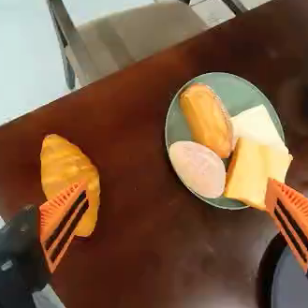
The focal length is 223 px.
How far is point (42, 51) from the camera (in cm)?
106.9
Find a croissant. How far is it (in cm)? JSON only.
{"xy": [61, 164], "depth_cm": 28.9}
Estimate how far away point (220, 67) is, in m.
0.468
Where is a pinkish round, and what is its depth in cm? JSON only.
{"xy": [197, 169], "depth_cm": 33.8}
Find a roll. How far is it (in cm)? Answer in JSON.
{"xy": [206, 118], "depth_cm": 36.4}
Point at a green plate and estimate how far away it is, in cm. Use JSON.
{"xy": [226, 86], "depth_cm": 44.9}
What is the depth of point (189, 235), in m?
0.370
